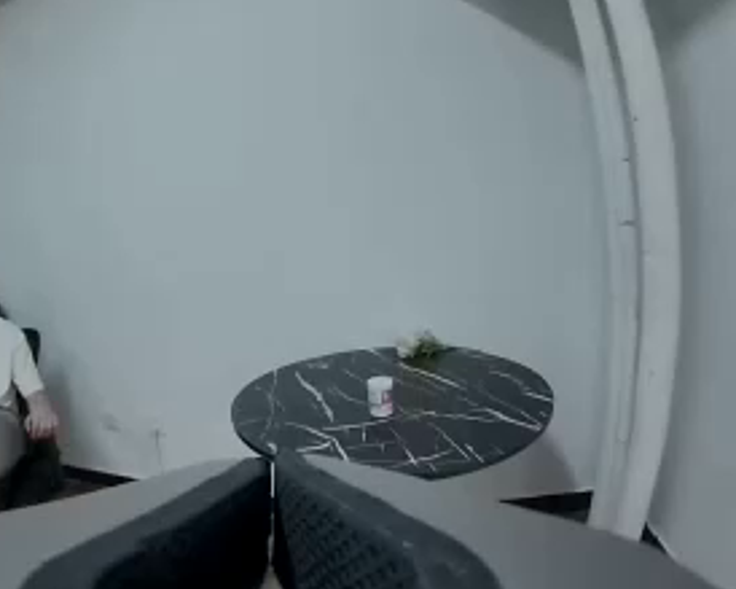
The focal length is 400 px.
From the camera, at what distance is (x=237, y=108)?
1.468m

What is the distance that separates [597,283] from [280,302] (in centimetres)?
121.1

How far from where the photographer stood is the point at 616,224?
3.677 ft

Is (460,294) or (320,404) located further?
(460,294)

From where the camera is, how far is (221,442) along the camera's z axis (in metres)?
1.687

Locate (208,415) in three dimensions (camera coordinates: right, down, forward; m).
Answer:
(-0.687, 0.551, 1.675)

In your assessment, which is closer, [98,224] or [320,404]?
[320,404]

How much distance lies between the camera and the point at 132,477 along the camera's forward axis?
177.4cm

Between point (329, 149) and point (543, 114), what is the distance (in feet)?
2.687

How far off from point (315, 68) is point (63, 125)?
4.246ft

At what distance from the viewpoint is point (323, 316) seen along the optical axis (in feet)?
5.125

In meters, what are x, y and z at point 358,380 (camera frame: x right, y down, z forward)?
(-0.024, 0.260, 1.235)

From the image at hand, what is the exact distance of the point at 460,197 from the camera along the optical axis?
1.481m

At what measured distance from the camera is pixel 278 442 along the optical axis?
2.860 ft

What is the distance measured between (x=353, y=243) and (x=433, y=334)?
1.470 ft

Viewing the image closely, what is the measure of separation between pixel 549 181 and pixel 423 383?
0.876 metres

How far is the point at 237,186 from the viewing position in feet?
4.971

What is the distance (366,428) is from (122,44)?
75.43 inches

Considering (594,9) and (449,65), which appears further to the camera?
(449,65)

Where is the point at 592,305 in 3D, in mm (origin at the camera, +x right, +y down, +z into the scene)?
(849, 49, 1513)

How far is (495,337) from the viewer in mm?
1542
